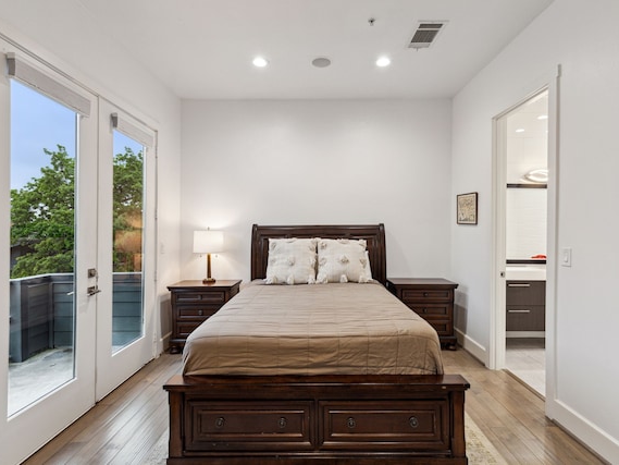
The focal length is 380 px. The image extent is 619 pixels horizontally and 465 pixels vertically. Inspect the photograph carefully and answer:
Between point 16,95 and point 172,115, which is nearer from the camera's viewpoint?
point 16,95

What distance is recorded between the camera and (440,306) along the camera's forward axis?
4180 mm

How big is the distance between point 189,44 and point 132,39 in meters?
0.47

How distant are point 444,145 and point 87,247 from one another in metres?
4.00

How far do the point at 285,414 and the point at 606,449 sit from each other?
6.00 ft

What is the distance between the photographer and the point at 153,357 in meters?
3.95

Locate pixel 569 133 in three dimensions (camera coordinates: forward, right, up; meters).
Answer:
(2.48, 1.72, 0.66)

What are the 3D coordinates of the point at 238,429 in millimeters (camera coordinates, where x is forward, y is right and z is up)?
(2069, -385, -1075)

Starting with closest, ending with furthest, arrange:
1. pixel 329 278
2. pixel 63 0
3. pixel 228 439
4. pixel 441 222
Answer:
pixel 228 439
pixel 63 0
pixel 329 278
pixel 441 222

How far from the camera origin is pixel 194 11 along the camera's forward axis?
2.79m

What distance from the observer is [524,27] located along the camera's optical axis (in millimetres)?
2986

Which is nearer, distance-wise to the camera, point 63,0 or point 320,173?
point 63,0

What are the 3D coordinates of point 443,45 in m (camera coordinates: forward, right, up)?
(3.28, 1.17, 1.63)

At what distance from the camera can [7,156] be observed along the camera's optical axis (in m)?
2.09

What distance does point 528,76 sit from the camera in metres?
2.98

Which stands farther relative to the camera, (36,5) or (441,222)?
(441,222)

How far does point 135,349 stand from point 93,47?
258 centimetres

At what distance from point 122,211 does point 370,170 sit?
2.82 m

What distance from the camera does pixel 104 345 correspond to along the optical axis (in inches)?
119

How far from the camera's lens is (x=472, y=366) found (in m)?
3.68

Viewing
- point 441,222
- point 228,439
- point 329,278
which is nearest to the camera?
point 228,439

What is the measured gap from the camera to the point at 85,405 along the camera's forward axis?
277cm

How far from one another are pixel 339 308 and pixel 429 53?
246 centimetres
